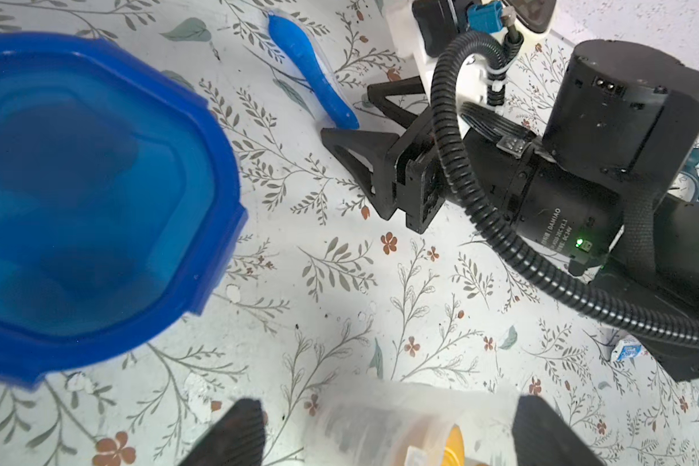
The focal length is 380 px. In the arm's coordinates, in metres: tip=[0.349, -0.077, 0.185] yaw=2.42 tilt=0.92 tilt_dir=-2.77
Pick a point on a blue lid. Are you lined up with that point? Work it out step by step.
Blue lid: at (45, 132)
Where the gripper would land if lowered vertically: (252, 369)
Offset right in the image ≈ -0.091 m
Offset up in the image ≈ 0.072 m
Image right, in the arm's axes = (cos(yaw), sin(yaw)) = (cos(2.42), sin(2.42)) = (-0.751, 0.661)
Image up, in the arm's axes = (-sin(yaw), cos(yaw)) = (-0.661, -0.751)
Move = offset right * image right + offset up * image up = -0.091 * (-0.751, 0.661) + 0.072 * (-0.661, -0.751) = (0.021, -0.114) m
New position = tip + move = (0.349, -0.077) + (0.021, -0.114) = (0.370, -0.191) m
Length of the move = sqrt(0.021^2 + (-0.114)^2) = 0.116 m
Lined up (within 0.02 m)? 0.116 >= 0.02, so no
